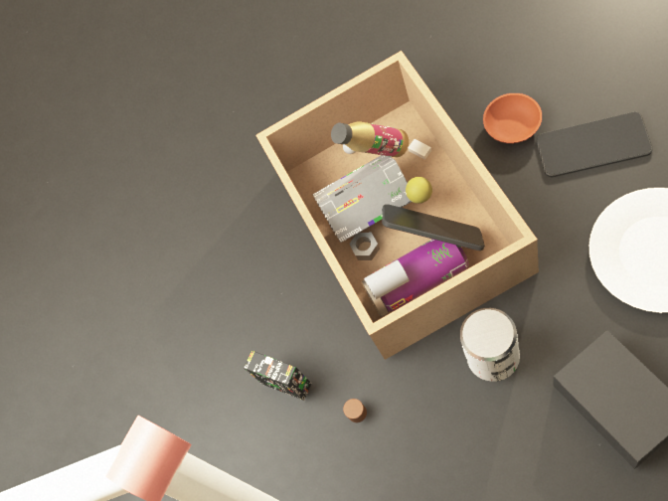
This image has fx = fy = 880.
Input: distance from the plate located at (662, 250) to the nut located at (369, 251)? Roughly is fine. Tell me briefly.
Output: I'd say 0.4 metres.
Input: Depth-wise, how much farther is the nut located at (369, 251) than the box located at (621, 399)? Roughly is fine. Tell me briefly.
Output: It's 0.2 metres farther away.
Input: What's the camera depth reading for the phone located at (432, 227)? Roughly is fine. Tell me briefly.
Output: Maybe 1.3 metres.
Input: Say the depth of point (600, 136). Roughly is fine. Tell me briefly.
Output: It's about 1.3 metres away.
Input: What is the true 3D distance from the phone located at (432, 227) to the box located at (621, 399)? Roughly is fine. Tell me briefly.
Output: Straight line: 0.3 metres.
